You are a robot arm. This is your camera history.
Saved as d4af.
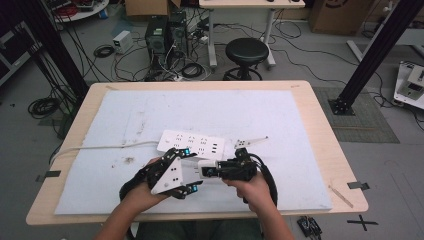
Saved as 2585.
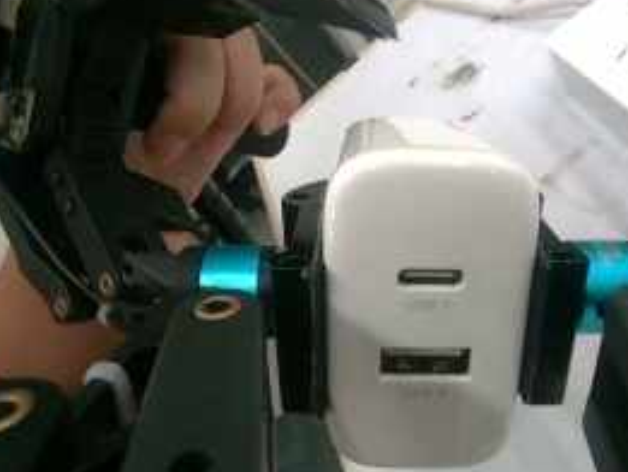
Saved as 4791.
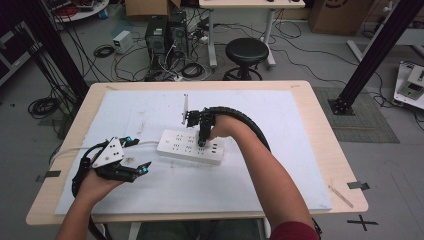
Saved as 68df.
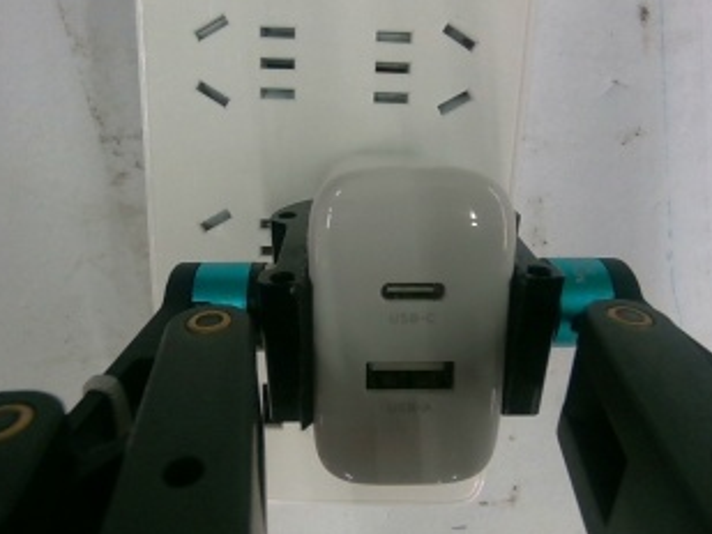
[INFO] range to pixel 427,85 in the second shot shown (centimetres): 38.0
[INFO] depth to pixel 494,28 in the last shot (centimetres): 10.9
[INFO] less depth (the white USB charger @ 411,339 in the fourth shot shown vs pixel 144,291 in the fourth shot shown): white USB charger @ 411,339 in the fourth shot shown
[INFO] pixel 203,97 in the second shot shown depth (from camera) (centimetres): 17.3
